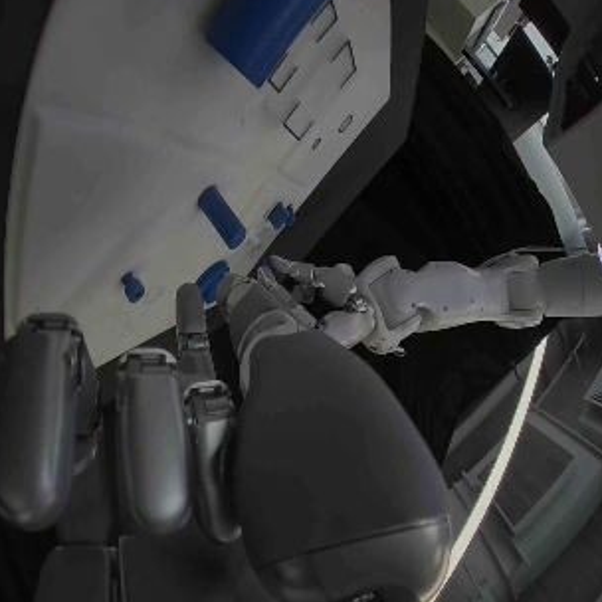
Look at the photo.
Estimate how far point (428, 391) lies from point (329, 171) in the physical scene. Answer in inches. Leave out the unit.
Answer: 51.6
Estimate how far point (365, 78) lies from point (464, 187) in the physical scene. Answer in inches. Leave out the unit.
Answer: 54.6
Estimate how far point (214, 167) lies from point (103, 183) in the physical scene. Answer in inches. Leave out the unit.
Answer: 3.0
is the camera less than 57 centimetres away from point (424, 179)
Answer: no
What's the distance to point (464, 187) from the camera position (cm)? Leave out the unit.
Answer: 131.3
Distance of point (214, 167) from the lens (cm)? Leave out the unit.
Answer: 16.0
